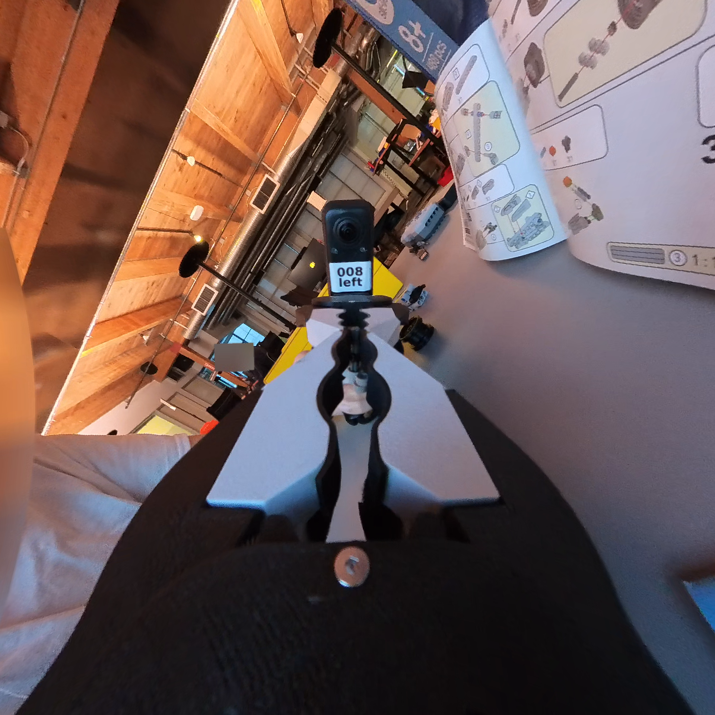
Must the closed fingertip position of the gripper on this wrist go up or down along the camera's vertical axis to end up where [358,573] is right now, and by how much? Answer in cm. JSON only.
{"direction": "down", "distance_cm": 5.1}

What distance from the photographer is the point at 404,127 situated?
13.054 ft

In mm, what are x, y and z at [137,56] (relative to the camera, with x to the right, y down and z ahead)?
(-1605, -2198, 2193)

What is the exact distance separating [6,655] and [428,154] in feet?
16.168

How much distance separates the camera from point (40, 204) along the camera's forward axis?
2467 mm

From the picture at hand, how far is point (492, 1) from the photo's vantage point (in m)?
0.134

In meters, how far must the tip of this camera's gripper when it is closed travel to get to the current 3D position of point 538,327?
0.105

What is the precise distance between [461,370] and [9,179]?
3.888 m

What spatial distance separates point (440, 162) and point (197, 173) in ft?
12.642

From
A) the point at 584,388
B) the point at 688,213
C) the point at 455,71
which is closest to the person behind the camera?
the point at 688,213

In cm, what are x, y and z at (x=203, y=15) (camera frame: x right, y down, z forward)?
(-109.5, -243.5, 213.3)

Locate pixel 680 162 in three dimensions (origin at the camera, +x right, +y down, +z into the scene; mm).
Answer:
(99, -60, 92)

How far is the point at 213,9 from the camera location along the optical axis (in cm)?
212.8

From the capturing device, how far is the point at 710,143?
0.083 metres

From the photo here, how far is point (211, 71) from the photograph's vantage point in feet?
12.468

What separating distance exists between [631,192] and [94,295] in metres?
3.892

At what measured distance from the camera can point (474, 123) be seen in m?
0.181

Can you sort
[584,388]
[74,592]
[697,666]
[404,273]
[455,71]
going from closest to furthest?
[697,666] < [584,388] < [455,71] < [74,592] < [404,273]

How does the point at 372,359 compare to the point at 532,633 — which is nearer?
the point at 532,633

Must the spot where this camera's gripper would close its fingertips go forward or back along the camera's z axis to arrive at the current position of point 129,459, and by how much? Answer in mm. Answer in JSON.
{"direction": "forward", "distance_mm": 231}

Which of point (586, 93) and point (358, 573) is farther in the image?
point (586, 93)

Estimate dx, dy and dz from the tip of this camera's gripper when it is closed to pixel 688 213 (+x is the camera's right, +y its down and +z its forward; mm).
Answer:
(108, -33, -57)

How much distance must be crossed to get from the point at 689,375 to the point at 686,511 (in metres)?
0.044

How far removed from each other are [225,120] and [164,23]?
116.09 inches

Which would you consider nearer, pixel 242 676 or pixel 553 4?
pixel 242 676

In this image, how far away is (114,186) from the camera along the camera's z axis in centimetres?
250.9

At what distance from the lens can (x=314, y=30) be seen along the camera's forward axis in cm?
499.0
